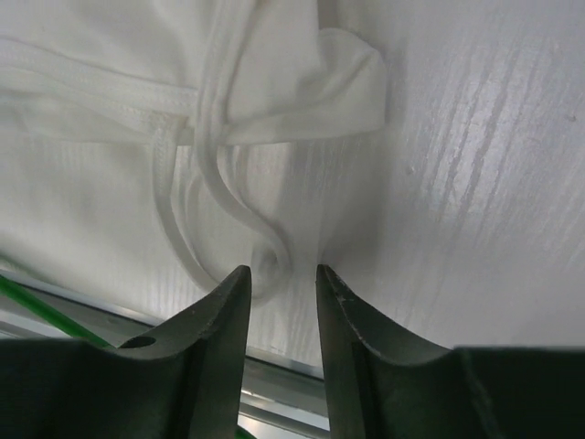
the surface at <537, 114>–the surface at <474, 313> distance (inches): 3.0
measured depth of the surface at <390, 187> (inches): 5.1
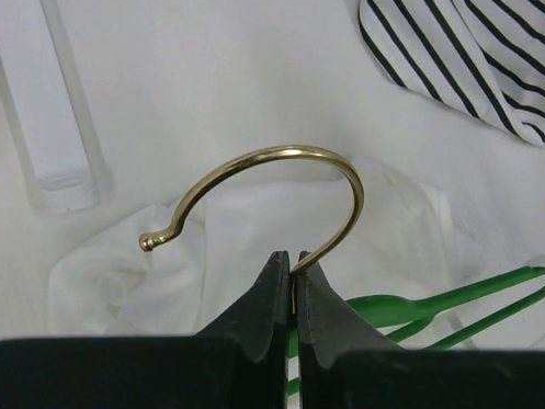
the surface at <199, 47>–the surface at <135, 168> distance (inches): 3.9
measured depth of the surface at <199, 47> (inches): 12.2
